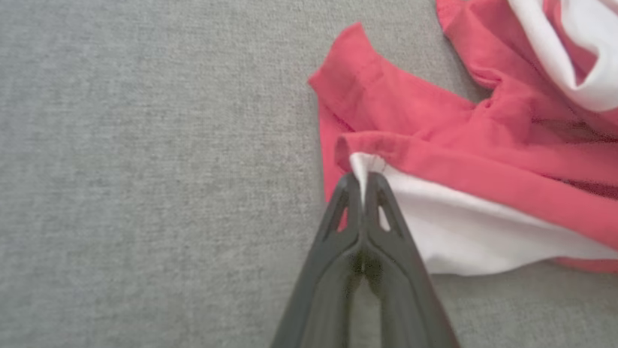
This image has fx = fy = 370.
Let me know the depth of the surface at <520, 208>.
103 millimetres
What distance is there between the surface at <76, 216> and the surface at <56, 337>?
30 millimetres
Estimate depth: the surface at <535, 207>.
103 millimetres
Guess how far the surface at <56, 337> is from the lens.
94 millimetres
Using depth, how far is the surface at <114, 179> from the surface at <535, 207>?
125 millimetres
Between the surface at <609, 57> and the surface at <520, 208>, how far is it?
52 millimetres
